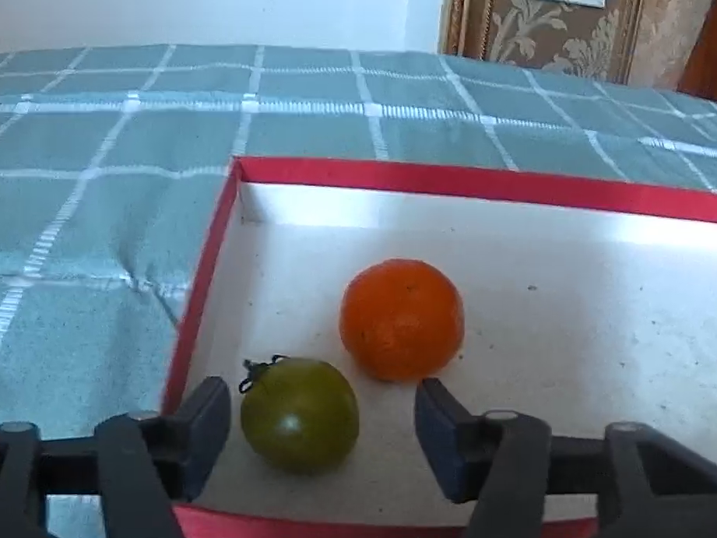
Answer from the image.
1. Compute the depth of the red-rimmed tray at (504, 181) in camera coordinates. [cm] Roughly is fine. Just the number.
28
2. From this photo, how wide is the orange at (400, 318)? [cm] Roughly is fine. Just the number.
4
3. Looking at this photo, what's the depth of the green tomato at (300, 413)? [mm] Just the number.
154
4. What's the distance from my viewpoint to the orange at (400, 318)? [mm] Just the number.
187
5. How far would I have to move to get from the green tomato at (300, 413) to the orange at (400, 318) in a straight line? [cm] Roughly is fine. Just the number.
5
